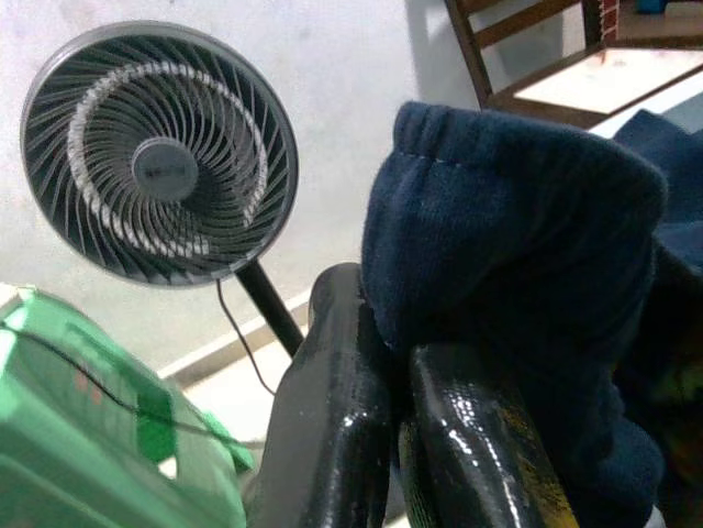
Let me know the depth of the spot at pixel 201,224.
44.9 centimetres
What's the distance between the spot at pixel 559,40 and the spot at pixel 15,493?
131.5 centimetres
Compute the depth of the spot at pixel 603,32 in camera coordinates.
105.0 centimetres
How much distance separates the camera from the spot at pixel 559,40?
108.3 centimetres
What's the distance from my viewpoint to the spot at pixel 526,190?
6.2 centimetres
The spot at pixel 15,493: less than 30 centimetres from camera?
no
